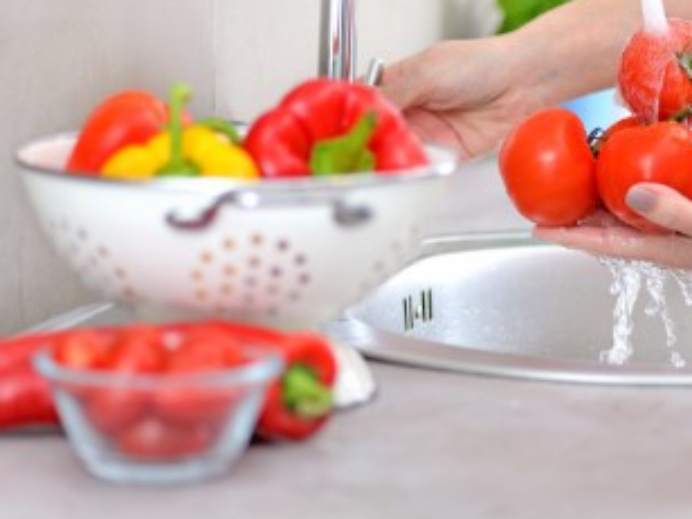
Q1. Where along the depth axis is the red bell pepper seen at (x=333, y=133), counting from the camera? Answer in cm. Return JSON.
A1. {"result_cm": 182}

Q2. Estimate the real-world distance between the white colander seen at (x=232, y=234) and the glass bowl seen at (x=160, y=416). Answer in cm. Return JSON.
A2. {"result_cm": 11}

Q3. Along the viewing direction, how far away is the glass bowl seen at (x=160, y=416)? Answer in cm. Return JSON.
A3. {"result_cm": 169}

